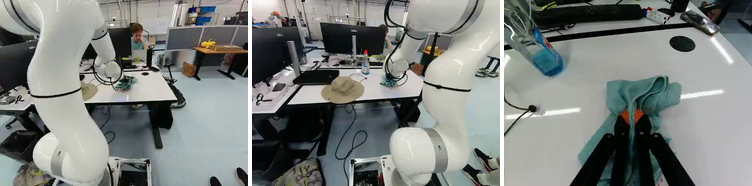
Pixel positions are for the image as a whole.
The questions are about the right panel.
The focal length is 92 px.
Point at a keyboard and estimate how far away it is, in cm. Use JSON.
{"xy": [589, 13], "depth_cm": 37.2}
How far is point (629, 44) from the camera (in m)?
0.334
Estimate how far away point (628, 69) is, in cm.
28.2
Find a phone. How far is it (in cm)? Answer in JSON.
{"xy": [701, 21], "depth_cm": 37.6}
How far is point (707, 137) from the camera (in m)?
0.194
